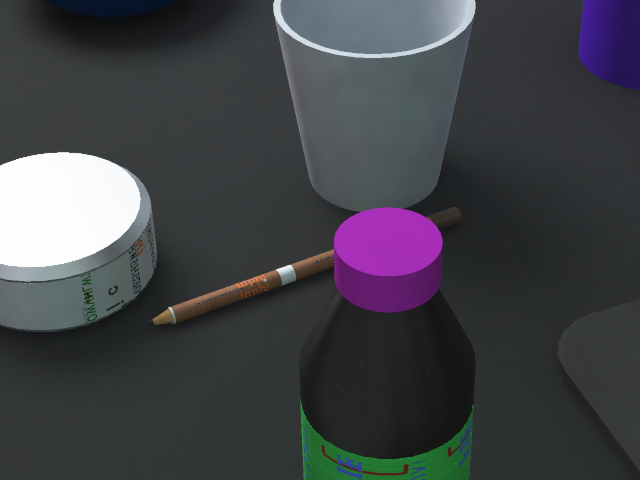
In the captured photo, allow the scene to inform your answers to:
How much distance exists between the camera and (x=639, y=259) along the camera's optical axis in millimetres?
622

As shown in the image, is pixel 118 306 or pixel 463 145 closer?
pixel 118 306

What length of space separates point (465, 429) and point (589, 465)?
11.9cm

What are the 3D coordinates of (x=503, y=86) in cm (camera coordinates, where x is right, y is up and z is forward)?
(9.2, 7.7, 72.8)

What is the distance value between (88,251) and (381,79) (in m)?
0.137

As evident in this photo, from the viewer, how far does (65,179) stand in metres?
0.617

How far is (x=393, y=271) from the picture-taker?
39.2cm

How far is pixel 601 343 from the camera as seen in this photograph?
56.8cm

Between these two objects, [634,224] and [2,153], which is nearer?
[634,224]

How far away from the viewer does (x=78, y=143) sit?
69.8cm

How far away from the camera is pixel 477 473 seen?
0.531 m

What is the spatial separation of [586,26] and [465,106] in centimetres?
7.6

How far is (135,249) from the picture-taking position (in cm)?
59.2

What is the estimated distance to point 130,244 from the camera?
0.588 meters

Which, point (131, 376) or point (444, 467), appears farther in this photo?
point (131, 376)

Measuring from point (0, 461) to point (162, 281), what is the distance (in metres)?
0.113

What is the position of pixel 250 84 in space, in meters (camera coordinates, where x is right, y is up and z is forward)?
(-0.035, 0.078, 0.735)

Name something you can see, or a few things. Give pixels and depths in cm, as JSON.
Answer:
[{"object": "cup", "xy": [374, 99], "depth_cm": 60.1}]
